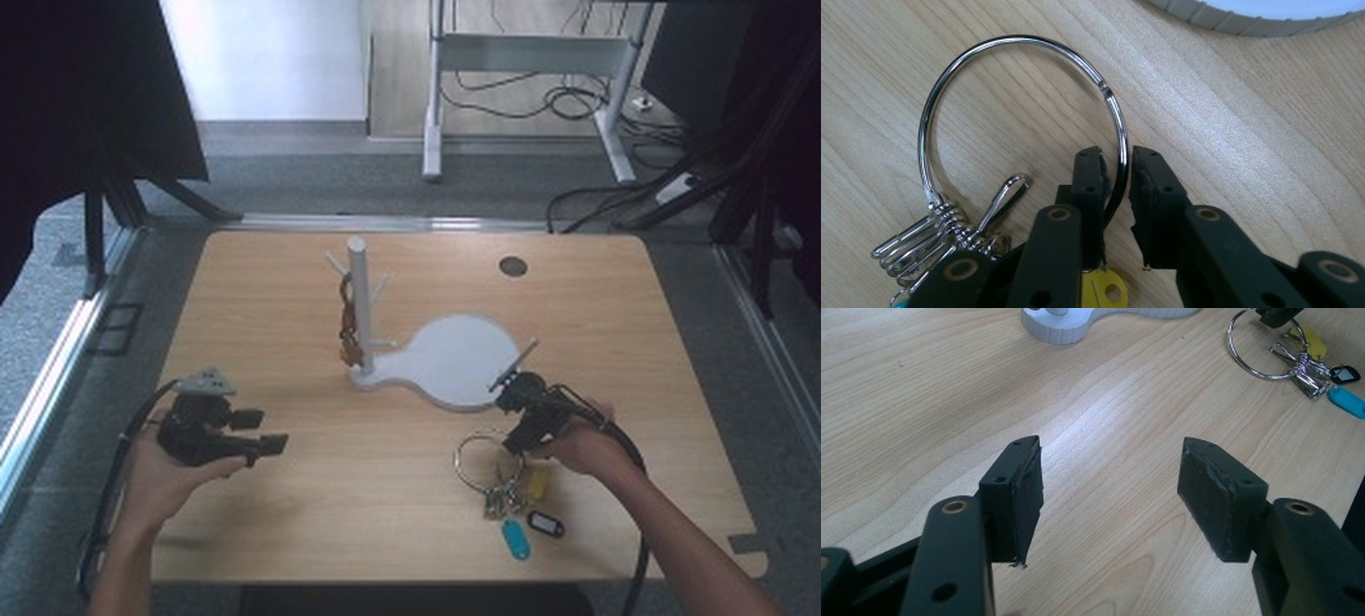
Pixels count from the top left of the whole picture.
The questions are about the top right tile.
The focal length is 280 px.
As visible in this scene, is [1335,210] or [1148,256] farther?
[1335,210]

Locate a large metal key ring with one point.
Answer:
(1018, 38)

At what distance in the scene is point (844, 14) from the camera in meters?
0.114

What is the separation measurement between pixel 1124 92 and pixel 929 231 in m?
0.098

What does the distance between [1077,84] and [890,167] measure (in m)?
0.088

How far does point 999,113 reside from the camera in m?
0.116

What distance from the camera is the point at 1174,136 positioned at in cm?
11.5

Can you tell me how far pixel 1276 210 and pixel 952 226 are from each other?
13.4cm

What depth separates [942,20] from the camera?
0.114 m

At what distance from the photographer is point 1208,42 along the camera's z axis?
0.111m

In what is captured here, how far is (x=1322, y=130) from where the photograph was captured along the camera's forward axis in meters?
0.113

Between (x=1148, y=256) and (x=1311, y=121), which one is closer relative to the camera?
(x=1148, y=256)

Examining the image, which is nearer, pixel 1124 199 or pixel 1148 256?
pixel 1148 256

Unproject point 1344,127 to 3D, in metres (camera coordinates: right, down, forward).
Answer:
(0.102, -0.011, 0.113)

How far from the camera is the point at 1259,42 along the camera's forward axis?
0.364ft

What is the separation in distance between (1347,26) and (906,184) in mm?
192

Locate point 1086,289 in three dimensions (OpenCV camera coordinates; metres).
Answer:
(-0.003, 0.056, 0.115)

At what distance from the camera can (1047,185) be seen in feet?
0.387
